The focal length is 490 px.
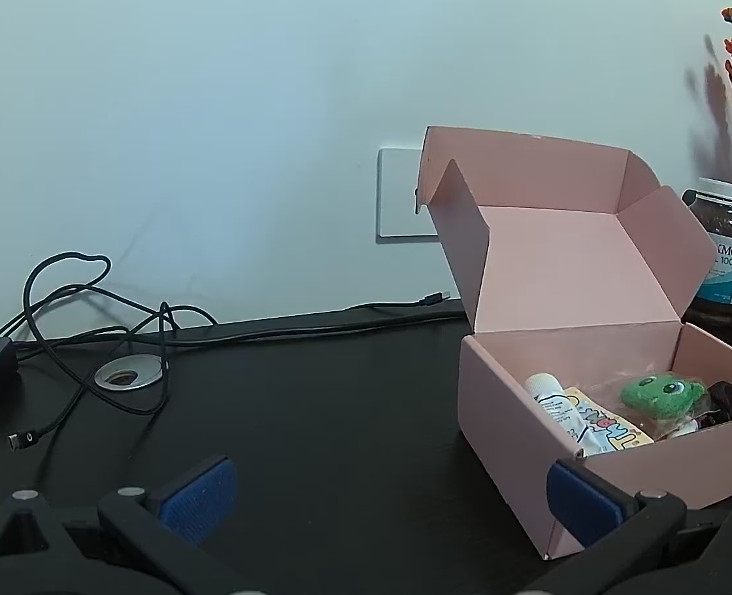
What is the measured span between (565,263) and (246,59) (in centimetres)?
33.3

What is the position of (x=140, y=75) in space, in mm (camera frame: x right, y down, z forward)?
(-206, -207, 380)

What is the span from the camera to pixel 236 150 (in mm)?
430

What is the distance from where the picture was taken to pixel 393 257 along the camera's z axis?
0.51 metres

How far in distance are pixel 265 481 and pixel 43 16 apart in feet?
1.48

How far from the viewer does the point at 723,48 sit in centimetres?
60.1

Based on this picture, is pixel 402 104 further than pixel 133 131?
Yes

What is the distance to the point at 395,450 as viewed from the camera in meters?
0.26

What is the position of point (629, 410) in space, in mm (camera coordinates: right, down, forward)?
(161, 67, 261)

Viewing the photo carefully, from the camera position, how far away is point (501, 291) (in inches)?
11.35

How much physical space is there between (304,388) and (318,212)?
0.20m

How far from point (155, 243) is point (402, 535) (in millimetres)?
350

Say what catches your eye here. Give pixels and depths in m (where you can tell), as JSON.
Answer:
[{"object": "green plush toy", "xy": [661, 393], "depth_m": 0.244}, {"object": "white tube", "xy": [556, 410]}, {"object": "printed sachet", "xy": [609, 423], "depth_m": 0.231}]

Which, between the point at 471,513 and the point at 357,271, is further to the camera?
the point at 357,271

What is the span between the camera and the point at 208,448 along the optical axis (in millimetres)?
255

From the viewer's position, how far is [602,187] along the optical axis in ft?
1.13

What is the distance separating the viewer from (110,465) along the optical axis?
232 millimetres

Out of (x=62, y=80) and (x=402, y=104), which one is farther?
(x=402, y=104)
